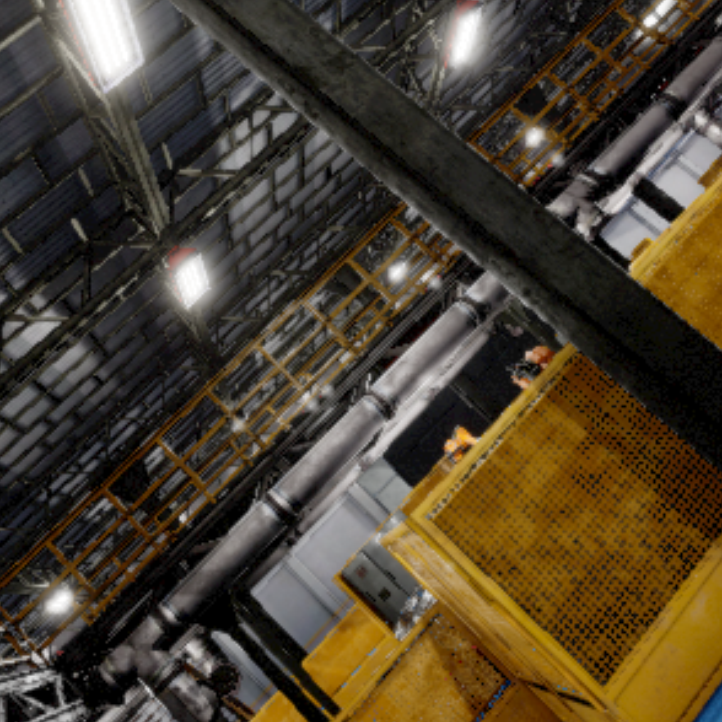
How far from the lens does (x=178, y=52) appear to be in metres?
11.5

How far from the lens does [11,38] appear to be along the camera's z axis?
871 cm

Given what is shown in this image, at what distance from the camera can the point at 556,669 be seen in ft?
18.1

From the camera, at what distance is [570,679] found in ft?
18.1

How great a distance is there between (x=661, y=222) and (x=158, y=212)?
33737 mm

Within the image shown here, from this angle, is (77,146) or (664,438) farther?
(77,146)

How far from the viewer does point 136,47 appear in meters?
8.26

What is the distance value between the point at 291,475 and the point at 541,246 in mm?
6514

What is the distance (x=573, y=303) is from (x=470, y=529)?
1.85 metres

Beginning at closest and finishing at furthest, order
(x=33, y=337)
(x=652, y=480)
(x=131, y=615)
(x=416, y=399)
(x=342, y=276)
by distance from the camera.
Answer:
(x=652, y=480), (x=131, y=615), (x=33, y=337), (x=416, y=399), (x=342, y=276)

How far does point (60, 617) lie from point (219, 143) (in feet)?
82.9

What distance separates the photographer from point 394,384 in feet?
36.6

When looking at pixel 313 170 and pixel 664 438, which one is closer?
pixel 664 438

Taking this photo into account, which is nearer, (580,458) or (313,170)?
(580,458)

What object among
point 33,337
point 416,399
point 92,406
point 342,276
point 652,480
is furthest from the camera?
point 342,276

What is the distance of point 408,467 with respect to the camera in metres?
25.6

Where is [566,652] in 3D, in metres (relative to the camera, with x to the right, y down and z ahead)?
(1.39, 1.97, 5.54)

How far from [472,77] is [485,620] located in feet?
66.4

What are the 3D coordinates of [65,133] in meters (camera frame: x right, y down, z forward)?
(-4.19, -3.22, 10.78)

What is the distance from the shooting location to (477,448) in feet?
19.3

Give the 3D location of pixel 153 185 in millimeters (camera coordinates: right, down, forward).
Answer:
(-3060, -2593, 11280)

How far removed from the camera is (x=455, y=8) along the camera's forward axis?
15542mm

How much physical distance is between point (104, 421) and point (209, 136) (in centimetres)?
903
